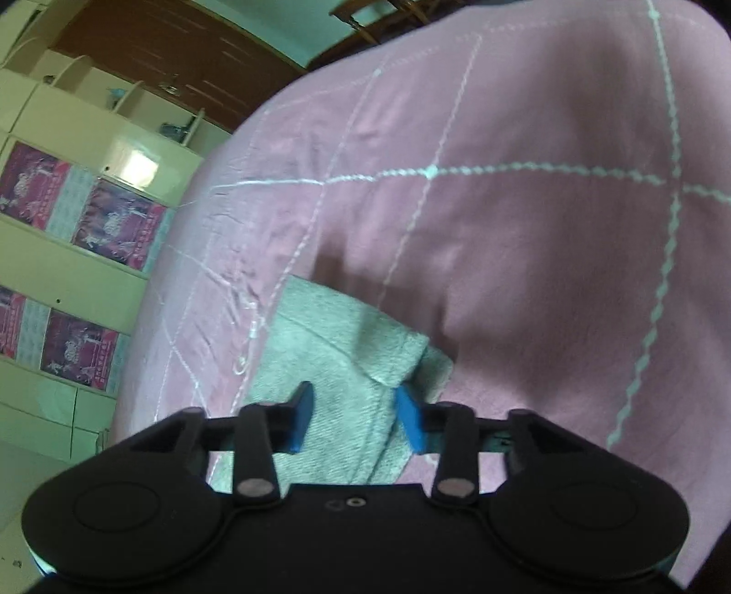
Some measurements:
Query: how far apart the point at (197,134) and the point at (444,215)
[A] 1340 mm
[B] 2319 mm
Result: B
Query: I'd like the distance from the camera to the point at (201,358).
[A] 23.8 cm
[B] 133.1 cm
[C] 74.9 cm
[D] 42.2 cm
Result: D
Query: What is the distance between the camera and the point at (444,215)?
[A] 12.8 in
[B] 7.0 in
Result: B
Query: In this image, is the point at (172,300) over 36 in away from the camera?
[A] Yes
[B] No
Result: B
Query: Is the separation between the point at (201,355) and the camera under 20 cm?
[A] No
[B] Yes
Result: A
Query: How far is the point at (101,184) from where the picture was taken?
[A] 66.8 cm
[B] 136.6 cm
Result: B
